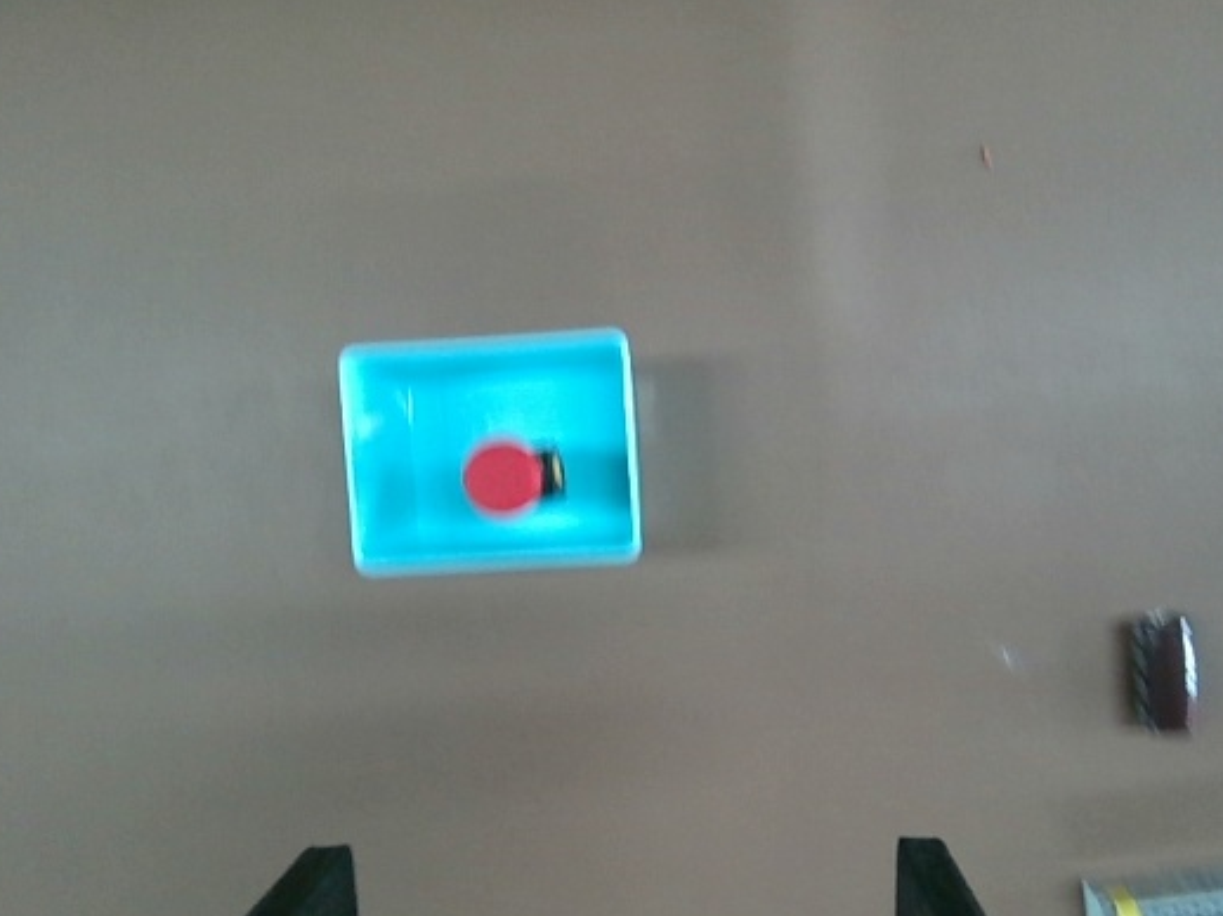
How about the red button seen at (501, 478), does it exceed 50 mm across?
no
